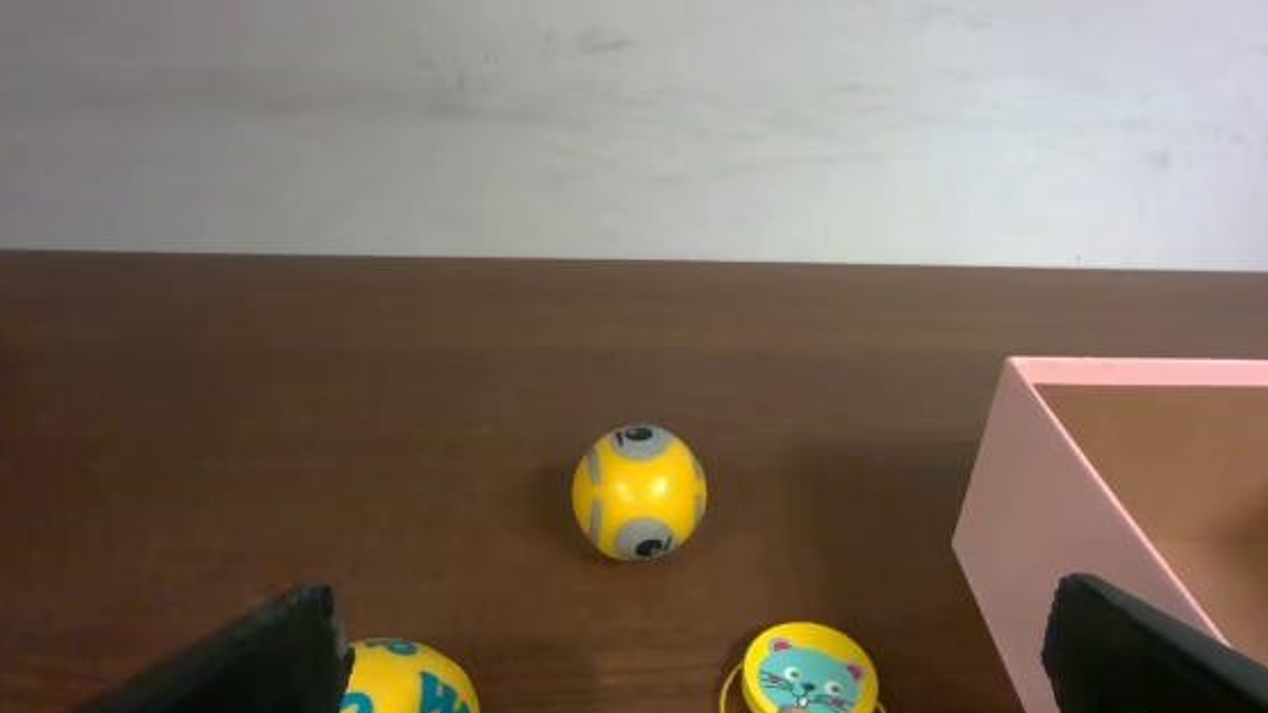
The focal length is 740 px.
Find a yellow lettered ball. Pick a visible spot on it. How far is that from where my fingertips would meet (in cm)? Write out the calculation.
Where the fingertips would meet: at (696, 619), depth ≈ 9.5 cm
Yellow lettered ball: at (638, 490), depth ≈ 30.5 cm
Ahead = object depth − fingertip depth = 30.5 − 9.5 = 21.0 cm
Right of the fingertips ≈ -2.6 cm
Down from the fingertips ≈ 2.1 cm
Total distance = √(ahead² + right² + down²) = √(21.0² + (-2.6)² + 2.1²) = 21.3 cm
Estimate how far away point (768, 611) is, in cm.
31.1
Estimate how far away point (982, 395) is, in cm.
46.4
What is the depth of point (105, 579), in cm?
30.8
